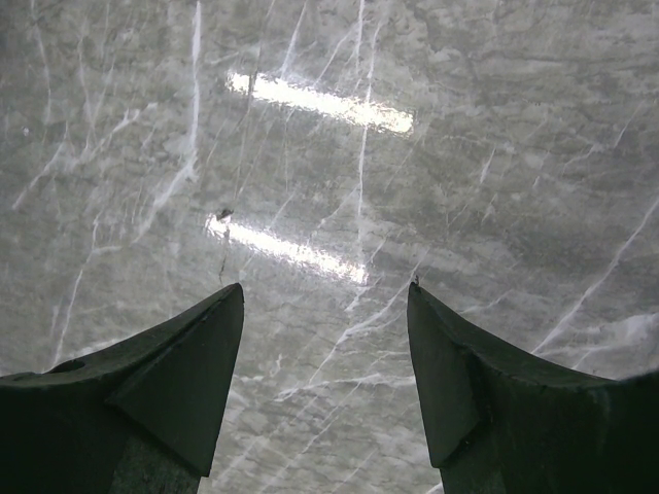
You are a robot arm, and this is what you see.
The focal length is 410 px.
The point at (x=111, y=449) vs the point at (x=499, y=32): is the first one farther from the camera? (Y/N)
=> N
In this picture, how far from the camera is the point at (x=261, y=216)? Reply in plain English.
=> 9.8 inches or so.
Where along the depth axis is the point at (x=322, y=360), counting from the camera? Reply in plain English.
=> Looks like 10.3 inches.
